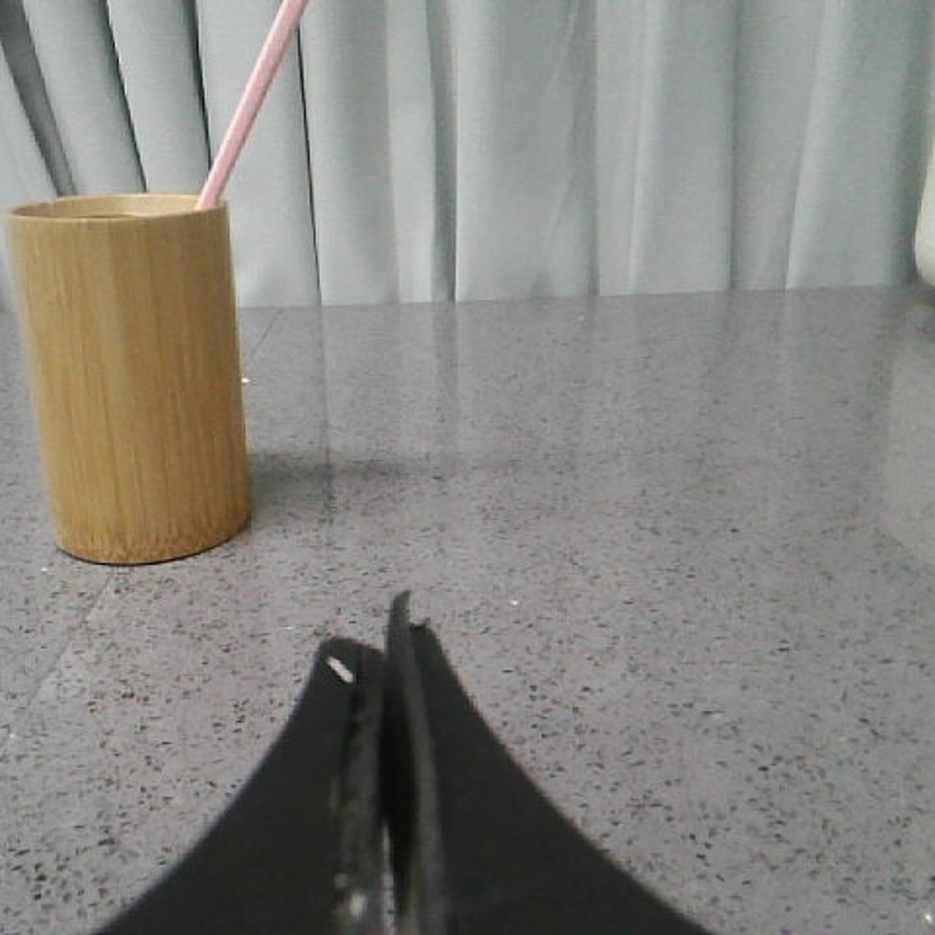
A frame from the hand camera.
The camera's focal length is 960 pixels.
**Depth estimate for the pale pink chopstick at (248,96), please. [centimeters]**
34.8 centimeters

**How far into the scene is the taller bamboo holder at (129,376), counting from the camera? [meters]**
0.341 meters

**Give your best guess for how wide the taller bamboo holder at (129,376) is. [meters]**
0.076 meters

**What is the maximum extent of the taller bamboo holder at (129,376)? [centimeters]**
15.0 centimeters

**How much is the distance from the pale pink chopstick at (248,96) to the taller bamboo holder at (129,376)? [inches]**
4.3 inches

